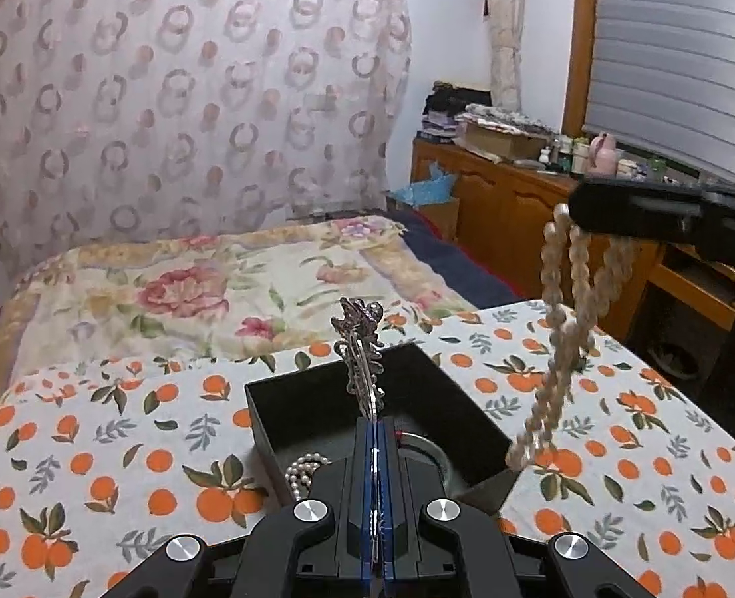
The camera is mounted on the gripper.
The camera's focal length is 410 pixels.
At what distance from the camera does the spot at pixel <404, 525> appear?
0.07 m.
From the camera's point of view, how much farther is the spot at pixel <287, 207> than the spot at pixel <271, 507>?
1.90 m.
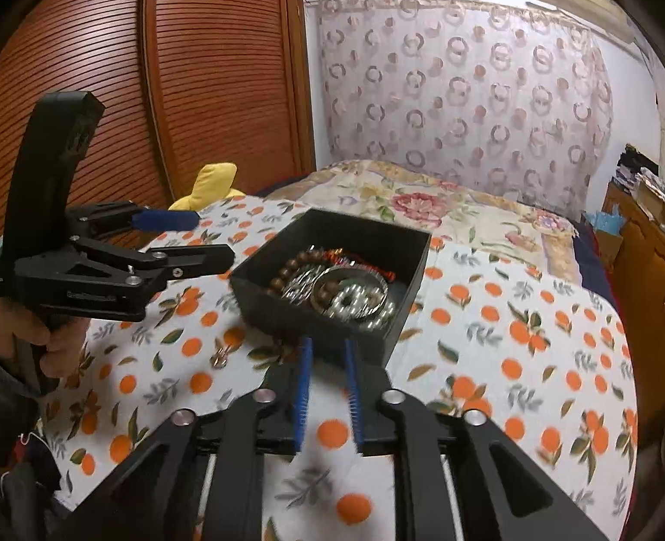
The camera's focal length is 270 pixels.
At what distance from the camera does the spot at pixel <513, 156> appear?
1.46 m.
From the camera's point of view, how much farther is the spot at pixel <265, 176> than the spot at pixel <411, 392>?
0.99 m.
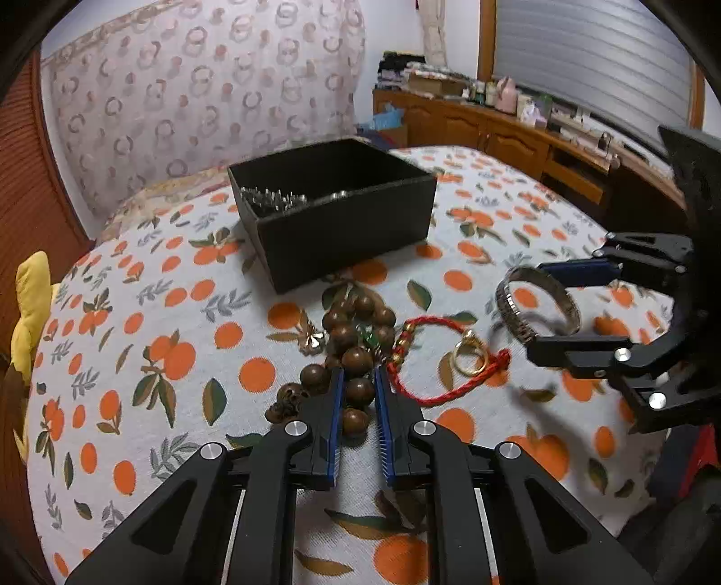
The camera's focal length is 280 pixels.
At what distance from the camera does the spot at pixel <397, 135> appear?
1.65 m.
From the camera's point of view, how much farther is the spot at pixel <440, 153> than the spot at pixel <465, 457>?
0.32 m.
